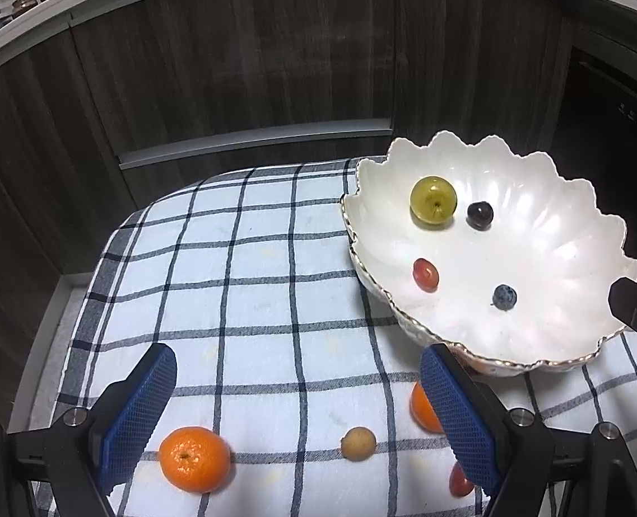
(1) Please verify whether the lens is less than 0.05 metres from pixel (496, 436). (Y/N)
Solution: N
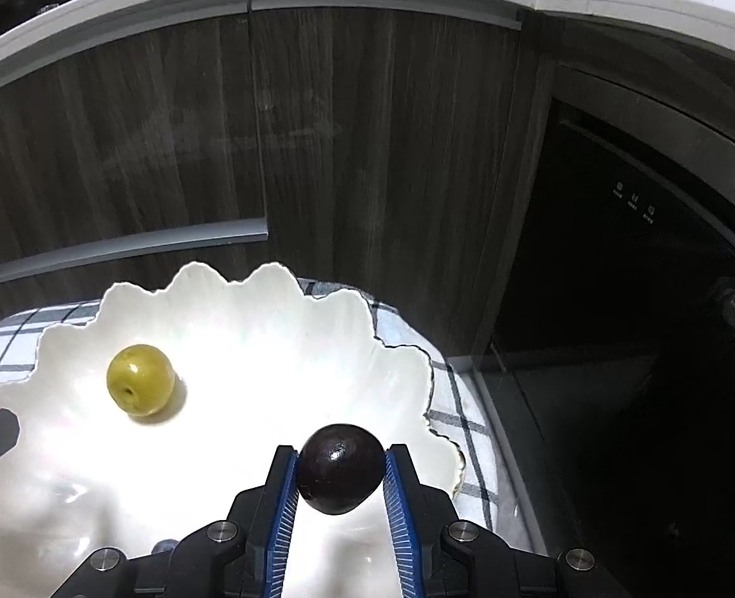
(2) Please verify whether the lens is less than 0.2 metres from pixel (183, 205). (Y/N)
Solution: N
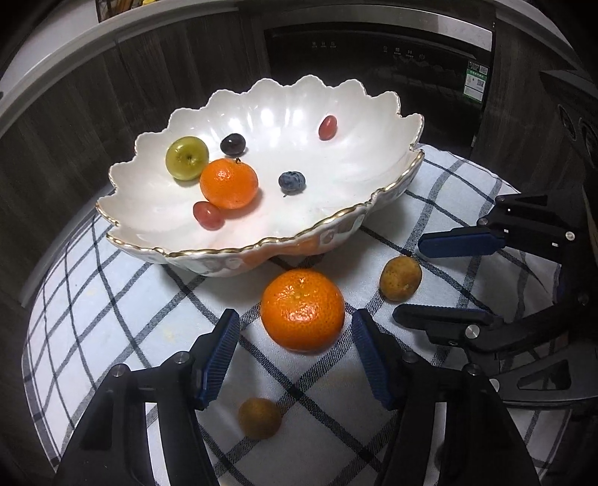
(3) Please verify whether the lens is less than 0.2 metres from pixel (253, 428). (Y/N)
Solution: Y
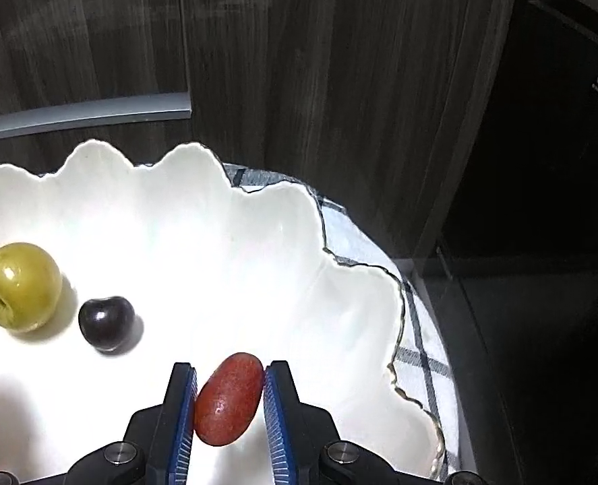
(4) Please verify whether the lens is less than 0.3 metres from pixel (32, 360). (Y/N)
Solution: Y
